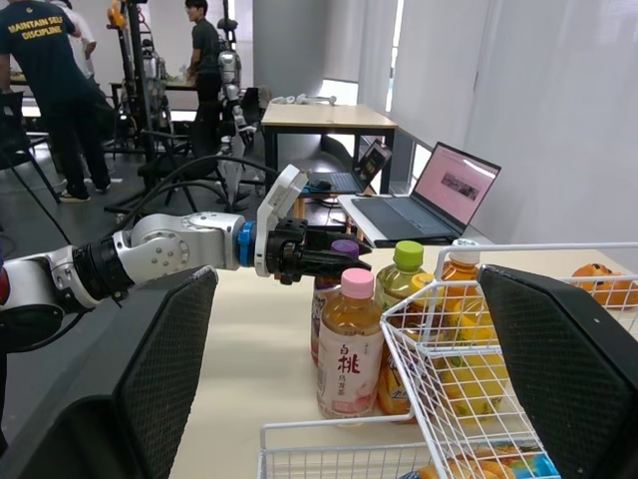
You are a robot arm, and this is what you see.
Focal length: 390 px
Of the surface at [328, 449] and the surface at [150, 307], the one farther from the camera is the surface at [328, 449].
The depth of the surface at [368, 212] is 1.201 m.
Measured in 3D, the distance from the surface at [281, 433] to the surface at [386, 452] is 0.103 m.
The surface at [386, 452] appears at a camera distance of 0.370 m.
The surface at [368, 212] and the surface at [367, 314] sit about 0.861 m from each other.
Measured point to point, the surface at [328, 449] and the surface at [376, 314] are 0.126 m apart.
